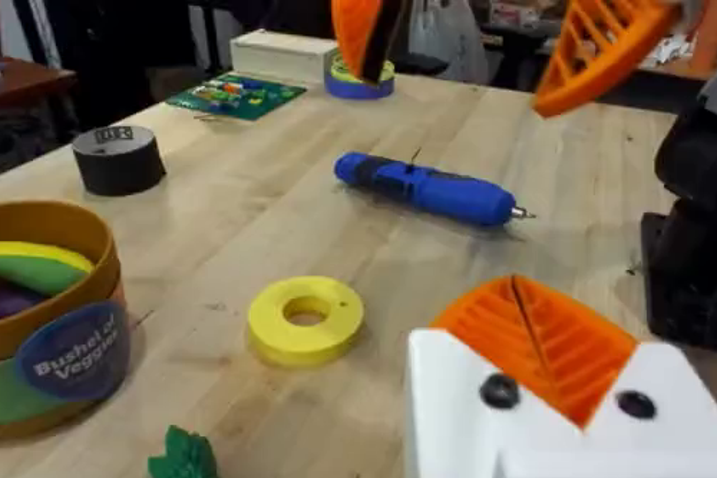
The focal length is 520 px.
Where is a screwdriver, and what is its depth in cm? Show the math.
Pixel: (423, 190)
Endpoints: (335, 166), (534, 216)
Size in pixels = √((534 - 335)² + (216 - 166)²) = 205 px
Real size ≈ 22.7 cm
Distance from the camera = focal length × real size / size in pixels = 520 × 22.7 / 205 = 57.6 cm
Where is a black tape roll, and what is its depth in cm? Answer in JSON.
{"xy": [118, 158], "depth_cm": 55.2}
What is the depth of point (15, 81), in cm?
127.8
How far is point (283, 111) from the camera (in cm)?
80.7
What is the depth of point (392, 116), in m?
0.799
